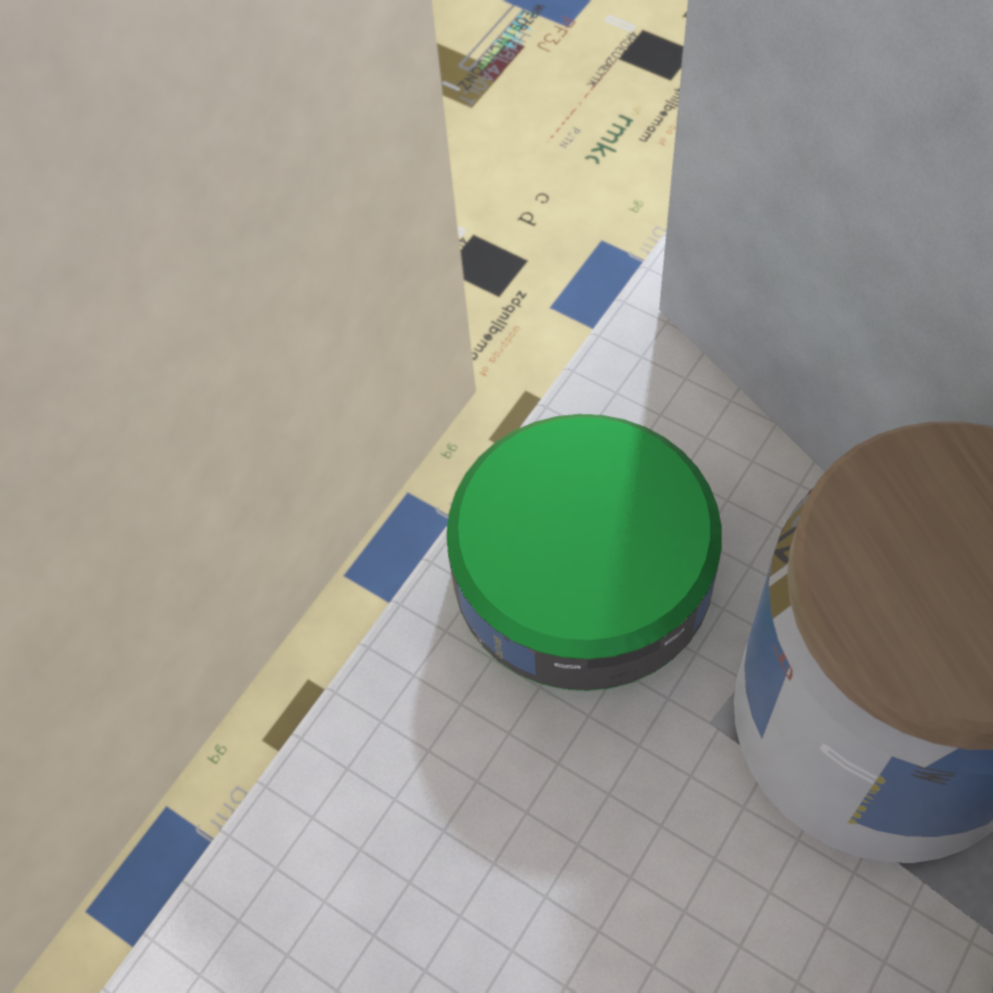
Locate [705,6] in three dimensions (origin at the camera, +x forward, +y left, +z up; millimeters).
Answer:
(360, -57, 133)

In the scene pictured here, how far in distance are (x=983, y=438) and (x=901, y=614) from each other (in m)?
0.054

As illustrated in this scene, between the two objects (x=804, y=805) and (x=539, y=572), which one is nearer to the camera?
(x=804, y=805)

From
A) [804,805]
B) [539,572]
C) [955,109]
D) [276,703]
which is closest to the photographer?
[955,109]

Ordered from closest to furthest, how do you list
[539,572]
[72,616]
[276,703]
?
[539,572] < [72,616] < [276,703]

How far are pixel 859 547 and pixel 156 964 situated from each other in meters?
0.232

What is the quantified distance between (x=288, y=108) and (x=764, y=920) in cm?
55.6

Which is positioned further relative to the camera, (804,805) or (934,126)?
(804,805)

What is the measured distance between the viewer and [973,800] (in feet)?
1.071

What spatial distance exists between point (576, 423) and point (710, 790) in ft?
0.397

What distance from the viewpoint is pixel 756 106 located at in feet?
1.201

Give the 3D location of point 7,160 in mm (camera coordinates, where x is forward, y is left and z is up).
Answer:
(600, 221, 152)

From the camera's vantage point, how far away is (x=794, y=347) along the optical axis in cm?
42.1

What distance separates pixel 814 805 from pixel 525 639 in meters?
0.094

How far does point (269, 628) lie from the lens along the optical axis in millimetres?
1089

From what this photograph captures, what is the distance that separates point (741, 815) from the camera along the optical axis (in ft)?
1.298

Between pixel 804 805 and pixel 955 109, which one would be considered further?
pixel 804 805

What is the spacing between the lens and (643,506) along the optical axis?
40.8cm

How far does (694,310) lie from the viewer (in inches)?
18.26

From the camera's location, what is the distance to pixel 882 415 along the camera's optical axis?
0.400 meters

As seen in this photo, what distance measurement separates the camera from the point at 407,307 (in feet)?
3.374

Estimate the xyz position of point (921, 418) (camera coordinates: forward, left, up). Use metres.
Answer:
(0.384, -0.123, 0.023)

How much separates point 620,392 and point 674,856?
164mm
